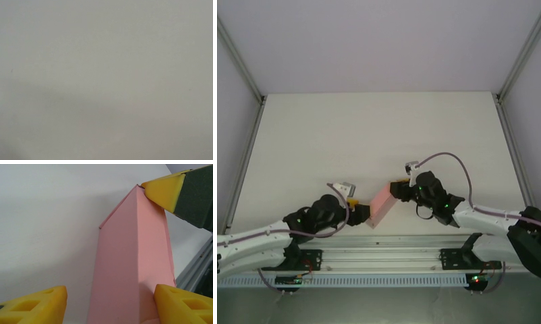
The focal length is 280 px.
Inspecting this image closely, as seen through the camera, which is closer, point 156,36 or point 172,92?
point 172,92

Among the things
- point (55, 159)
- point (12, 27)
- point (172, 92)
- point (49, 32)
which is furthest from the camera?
point (12, 27)

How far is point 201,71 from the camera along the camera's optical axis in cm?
21.6

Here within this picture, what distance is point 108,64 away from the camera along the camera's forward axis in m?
0.282

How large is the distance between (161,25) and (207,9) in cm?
4.4

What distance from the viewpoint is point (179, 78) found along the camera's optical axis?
0.223 m

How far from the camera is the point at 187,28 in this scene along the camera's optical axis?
248 millimetres

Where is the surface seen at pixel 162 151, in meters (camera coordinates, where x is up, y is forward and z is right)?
(-0.052, 0.195, 0.041)

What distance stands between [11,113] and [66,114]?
3.56 inches

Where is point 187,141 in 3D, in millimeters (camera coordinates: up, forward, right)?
(-43, 189, 57)

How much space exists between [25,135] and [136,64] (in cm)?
14.0

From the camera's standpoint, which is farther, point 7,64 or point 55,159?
point 7,64

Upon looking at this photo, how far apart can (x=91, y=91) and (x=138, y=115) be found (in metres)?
0.066

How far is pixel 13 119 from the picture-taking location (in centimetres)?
32.2

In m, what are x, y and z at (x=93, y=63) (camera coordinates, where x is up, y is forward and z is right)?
(0.017, 0.295, -0.013)

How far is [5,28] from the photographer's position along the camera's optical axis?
1.541 ft

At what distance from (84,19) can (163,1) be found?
0.107 metres

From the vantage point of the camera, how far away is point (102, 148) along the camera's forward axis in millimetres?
226

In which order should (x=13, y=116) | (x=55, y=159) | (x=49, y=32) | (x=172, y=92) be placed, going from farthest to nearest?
(x=49, y=32) > (x=13, y=116) > (x=55, y=159) > (x=172, y=92)

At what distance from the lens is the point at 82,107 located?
268 mm

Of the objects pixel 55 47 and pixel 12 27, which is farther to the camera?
pixel 12 27

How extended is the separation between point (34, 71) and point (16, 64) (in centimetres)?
4.9

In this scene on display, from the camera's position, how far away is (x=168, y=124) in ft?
0.673
